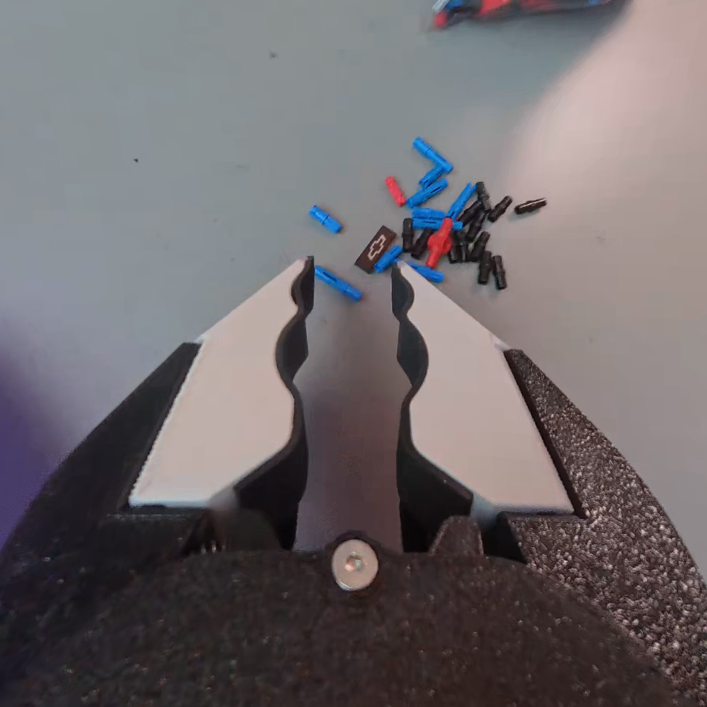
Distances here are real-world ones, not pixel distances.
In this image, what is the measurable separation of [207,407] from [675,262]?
0.24 m

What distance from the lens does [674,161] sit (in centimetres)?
21.4

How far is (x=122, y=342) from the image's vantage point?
162 mm

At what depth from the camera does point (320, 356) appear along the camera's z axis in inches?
6.76

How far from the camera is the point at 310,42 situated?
0.650 feet

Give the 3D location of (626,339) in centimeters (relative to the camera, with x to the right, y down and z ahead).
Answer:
(13.0, -0.9, 19.1)

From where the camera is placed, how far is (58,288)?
0.16 m

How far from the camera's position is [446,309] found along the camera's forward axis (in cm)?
10.7

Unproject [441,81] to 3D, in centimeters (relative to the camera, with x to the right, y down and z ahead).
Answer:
(4.8, -15.2, 20.4)

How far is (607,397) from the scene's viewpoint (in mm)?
185

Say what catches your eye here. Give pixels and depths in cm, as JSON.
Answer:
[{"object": "single blue pin", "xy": [338, 283], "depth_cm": 17.3}]

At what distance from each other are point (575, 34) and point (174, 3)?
0.23 m

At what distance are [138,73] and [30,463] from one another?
18.0cm

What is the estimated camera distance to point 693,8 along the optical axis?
239 millimetres

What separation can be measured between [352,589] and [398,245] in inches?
6.09
